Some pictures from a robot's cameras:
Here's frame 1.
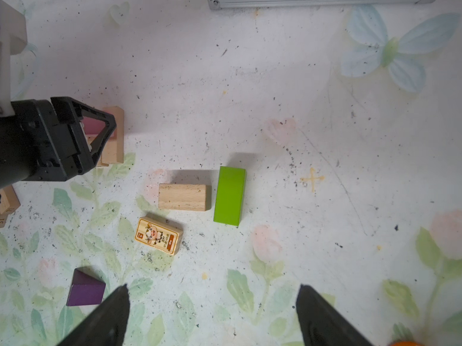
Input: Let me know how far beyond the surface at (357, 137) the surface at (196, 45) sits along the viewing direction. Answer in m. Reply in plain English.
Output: In this image, the surface at (196, 45) is behind the surface at (357, 137) by roughly 0.038 metres.
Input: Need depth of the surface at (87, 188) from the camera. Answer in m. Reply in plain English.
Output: Relative to the camera, the surface at (87, 188) sits at a depth of 0.282 metres.
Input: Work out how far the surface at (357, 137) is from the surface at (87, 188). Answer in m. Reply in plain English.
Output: Straight-line distance, the surface at (357, 137) to the surface at (87, 188): 0.364 metres.
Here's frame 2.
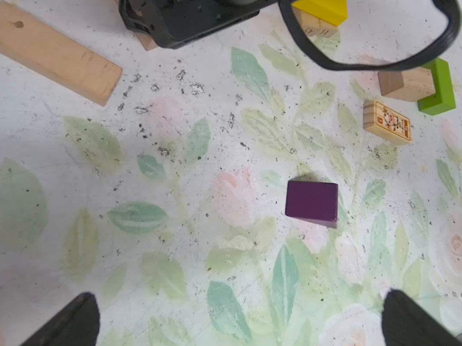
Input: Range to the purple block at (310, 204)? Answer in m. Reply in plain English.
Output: The purple block at (310, 204) sits 0.245 metres from the camera.
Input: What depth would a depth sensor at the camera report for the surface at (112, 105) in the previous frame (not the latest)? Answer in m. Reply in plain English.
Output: The estimated depth of the surface at (112, 105) in the previous frame (not the latest) from the camera is 0.289 metres.
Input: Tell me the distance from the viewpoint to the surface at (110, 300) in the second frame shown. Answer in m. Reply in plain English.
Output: The z-distance from the camera to the surface at (110, 300) in the second frame shown is 0.189 metres.
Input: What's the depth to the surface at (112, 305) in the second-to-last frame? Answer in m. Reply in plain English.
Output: Seen from the camera, the surface at (112, 305) in the second-to-last frame lies at a depth of 0.072 metres.
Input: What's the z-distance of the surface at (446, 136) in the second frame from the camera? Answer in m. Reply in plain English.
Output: The depth at the surface at (446, 136) in the second frame is 0.380 metres.
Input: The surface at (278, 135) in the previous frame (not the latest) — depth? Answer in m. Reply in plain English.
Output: The distance between the lens and the surface at (278, 135) in the previous frame (not the latest) is 0.253 metres.
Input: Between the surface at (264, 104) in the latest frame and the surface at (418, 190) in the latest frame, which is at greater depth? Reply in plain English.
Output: Comparing the surface at (264, 104) in the latest frame with the surface at (418, 190) in the latest frame, the object at greater depth is the surface at (418, 190) in the latest frame.
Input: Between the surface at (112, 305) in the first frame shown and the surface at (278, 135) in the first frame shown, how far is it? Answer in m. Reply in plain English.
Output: The real-world distance between the surface at (278, 135) in the first frame shown and the surface at (112, 305) in the first frame shown is approximately 0.227 metres.
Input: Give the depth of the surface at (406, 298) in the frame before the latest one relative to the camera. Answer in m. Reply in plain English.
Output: Seen from the camera, the surface at (406, 298) in the frame before the latest one lies at a depth of 0.220 metres.
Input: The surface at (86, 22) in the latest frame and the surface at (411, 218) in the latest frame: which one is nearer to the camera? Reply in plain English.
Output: Of the surface at (86, 22) in the latest frame and the surface at (411, 218) in the latest frame, nearest the camera position is the surface at (86, 22) in the latest frame.
